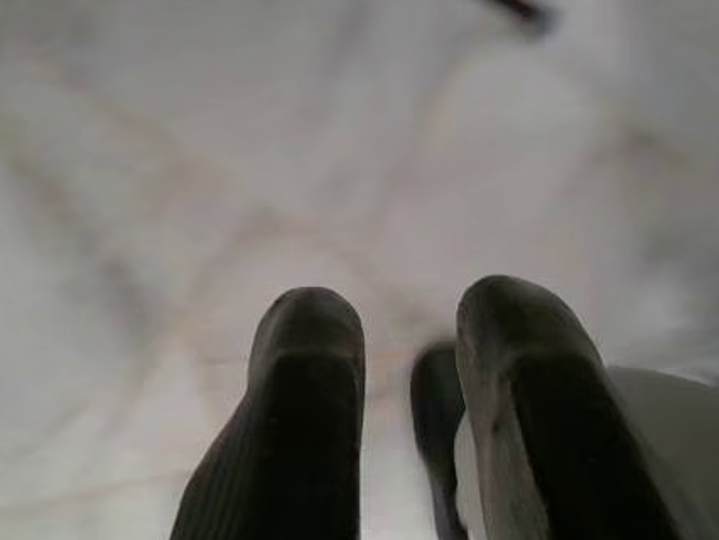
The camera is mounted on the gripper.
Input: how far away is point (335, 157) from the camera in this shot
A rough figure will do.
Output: 628 millimeters
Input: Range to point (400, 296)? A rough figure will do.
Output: 615 millimeters
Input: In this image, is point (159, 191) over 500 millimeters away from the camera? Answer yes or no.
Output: yes
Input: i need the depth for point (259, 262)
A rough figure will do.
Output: 627 millimeters
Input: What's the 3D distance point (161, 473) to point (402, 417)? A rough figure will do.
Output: 227 millimeters
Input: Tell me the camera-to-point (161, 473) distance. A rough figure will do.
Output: 625 millimeters
